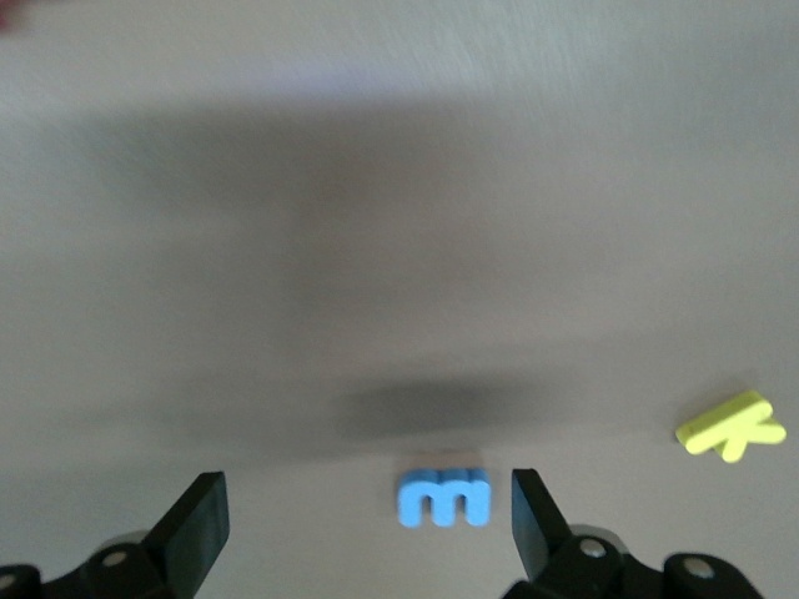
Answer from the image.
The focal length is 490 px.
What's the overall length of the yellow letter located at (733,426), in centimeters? 3.3 cm
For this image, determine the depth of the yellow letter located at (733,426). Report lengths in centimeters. 17.7 cm
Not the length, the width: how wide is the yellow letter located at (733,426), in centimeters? 2.1 cm
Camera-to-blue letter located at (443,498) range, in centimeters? 19.1 cm
